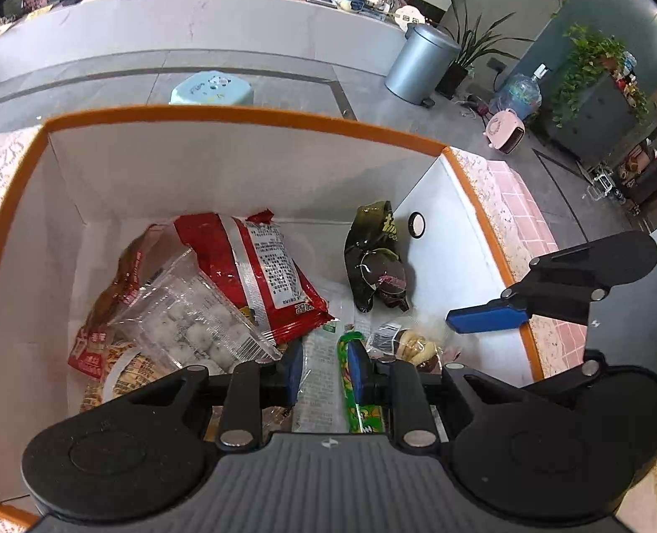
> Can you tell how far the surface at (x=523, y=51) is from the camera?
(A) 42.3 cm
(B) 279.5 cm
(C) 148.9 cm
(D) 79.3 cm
C
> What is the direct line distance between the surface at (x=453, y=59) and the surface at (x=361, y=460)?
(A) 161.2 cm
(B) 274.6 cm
A
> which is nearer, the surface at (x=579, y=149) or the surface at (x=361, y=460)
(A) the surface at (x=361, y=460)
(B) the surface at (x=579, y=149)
A
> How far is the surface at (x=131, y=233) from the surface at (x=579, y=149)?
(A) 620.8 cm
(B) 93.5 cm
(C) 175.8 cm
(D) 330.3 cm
D
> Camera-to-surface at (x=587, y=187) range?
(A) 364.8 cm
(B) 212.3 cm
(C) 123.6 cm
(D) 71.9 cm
B
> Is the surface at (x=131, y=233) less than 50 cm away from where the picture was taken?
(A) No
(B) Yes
B
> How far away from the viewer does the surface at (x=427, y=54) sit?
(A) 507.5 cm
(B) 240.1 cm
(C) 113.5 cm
C
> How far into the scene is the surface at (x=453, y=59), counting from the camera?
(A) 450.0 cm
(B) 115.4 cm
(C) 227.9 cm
B
